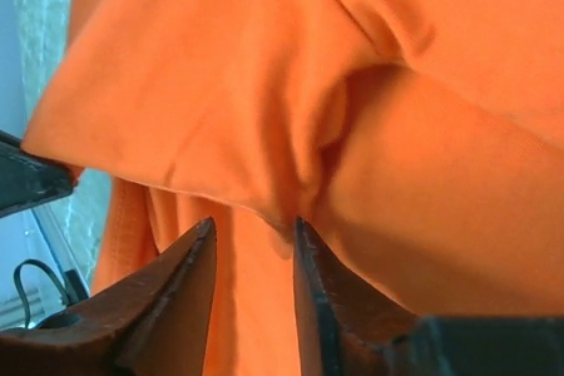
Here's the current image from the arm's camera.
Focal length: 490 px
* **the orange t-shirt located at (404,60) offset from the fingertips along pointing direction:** 12 millimetres.
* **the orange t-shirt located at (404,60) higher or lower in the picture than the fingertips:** Higher.
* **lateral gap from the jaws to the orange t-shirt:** 36 millimetres right.
